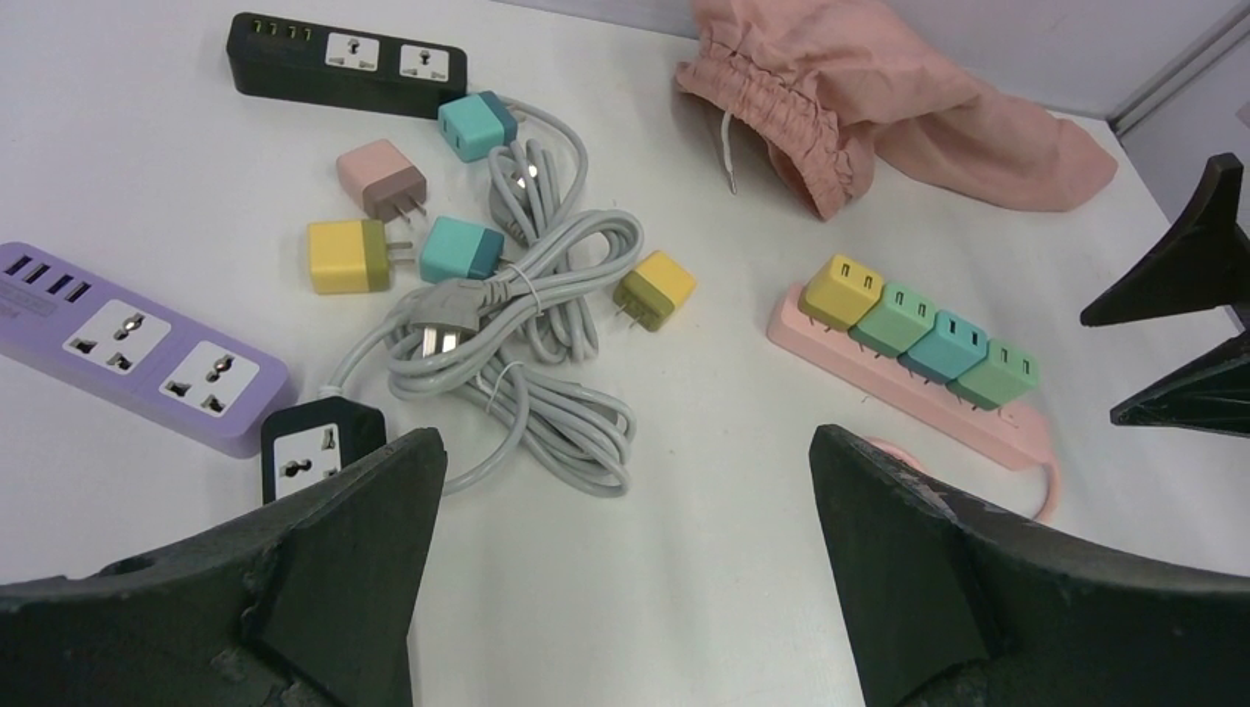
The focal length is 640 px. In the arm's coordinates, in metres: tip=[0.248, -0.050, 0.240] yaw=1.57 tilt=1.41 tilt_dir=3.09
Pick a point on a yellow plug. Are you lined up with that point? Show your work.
Yellow plug: at (658, 286)
Spot straight below the gripper: (516, 596)
Offset right in the image ≈ 0.077 m
Offset up in the image ≈ 0.199 m
Image right, in the arm's axes = (cos(yaw), sin(yaw)) = (cos(1.57), sin(1.57)) = (0.001, 1.000)
Image up, in the arm's axes = (-sin(yaw), cos(yaw)) = (-1.000, 0.001)
Move = offset right * image right + offset up * image up = 0.077 * (0.001, 1.000) + 0.199 * (-1.000, 0.001) = (-0.199, 0.077) m
Target = tip + move = (0.248, -0.050) + (-0.199, 0.077) = (0.049, 0.027) m
Distance to move = sqrt((-0.199)^2 + 0.077^2) = 0.213 m
Lined up (within 0.02 m)? 0.213 >= 0.02, so no
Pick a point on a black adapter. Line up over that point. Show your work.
Black adapter: at (305, 62)
Spot straight below the gripper: (516, 596)
Offset right in the image ≈ -0.176 m
Offset up in the image ≈ 0.334 m
Image right, in the arm's axes = (cos(yaw), sin(yaw)) = (cos(1.57), sin(1.57)) = (0.001, 1.000)
Image up, in the arm's axes = (-sin(yaw), cos(yaw)) = (-1.000, 0.001)
Move = offset right * image right + offset up * image up = -0.176 * (0.001, 1.000) + 0.334 * (-1.000, 0.001) = (-0.334, -0.176) m
Target = tip + move = (0.248, -0.050) + (-0.334, -0.176) = (-0.086, -0.226) m
Distance to move = sqrt((-0.334)^2 + (-0.176)^2) = 0.378 m
Lined up before moving (within 0.02 m)? 0.378 >= 0.02, so no
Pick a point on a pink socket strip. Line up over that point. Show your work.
Pink socket strip: at (1004, 433)
Spot straight below the gripper: (516, 596)
Offset right in the image ≈ 0.343 m
Offset up in the image ≈ 0.120 m
Image right, in the arm's axes = (cos(yaw), sin(yaw)) = (cos(1.57), sin(1.57)) = (0.001, 1.000)
Image up, in the arm's axes = (-sin(yaw), cos(yaw)) = (-1.000, 0.001)
Move = offset right * image right + offset up * image up = 0.343 * (0.001, 1.000) + 0.120 * (-1.000, 0.001) = (-0.120, 0.343) m
Target = tip + move = (0.248, -0.050) + (-0.120, 0.343) = (0.128, 0.293) m
Distance to move = sqrt((-0.120)^2 + 0.343^2) = 0.363 m
Lined up before moving (within 0.02 m)? 0.363 >= 0.02, so no
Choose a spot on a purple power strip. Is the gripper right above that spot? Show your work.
Purple power strip: at (89, 332)
Spot straight below the gripper: (516, 596)
Offset right in the image ≈ -0.230 m
Offset up in the image ≈ 0.114 m
Image right, in the arm's axes = (cos(yaw), sin(yaw)) = (cos(1.57), sin(1.57)) = (0.001, 1.000)
Image up, in the arm's axes = (-sin(yaw), cos(yaw)) = (-1.000, 0.001)
Move = offset right * image right + offset up * image up = -0.230 * (0.001, 1.000) + 0.114 * (-1.000, 0.001) = (-0.114, -0.230) m
Target = tip + move = (0.248, -0.050) + (-0.114, -0.230) = (0.134, -0.280) m
Distance to move = sqrt((-0.114)^2 + (-0.230)^2) = 0.257 m
Lined up (within 0.02 m)? 0.257 >= 0.02, so no
